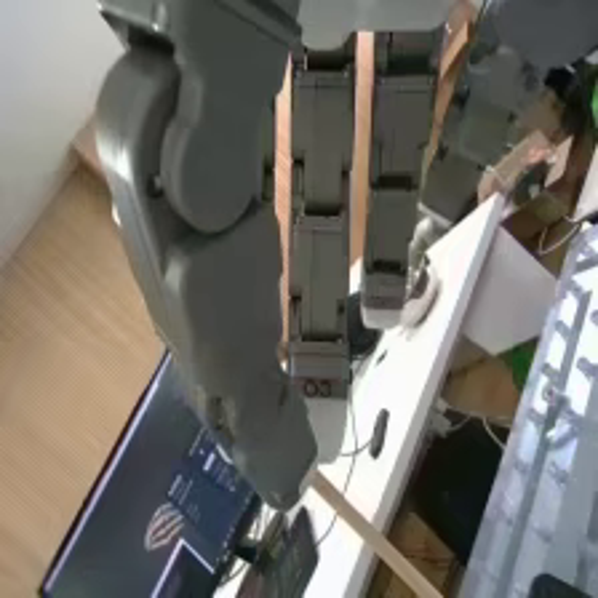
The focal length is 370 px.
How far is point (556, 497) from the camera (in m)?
0.188
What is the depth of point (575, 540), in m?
0.176
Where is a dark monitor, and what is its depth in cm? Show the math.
Pixel: (153, 495)
Edge pixels: (98, 473), (234, 547)
Size in the image = sqrt((234 - 98)^2 + (547 - 473)^2) = 155 px
Real size: about 33.3 cm
Depth = focal length * real size / size in the image = 370 * 33.3 / 155 = 79.5 cm
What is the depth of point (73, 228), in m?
2.542
